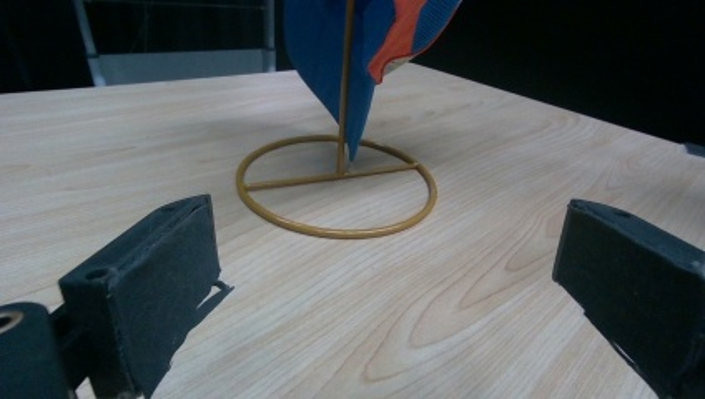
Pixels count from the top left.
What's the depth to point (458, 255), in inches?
9.0
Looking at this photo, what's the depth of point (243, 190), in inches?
10.2
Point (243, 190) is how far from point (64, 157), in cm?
15.6
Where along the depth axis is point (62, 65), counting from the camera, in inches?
55.5
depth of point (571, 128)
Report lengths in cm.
47.9
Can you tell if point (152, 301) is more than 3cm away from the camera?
Yes
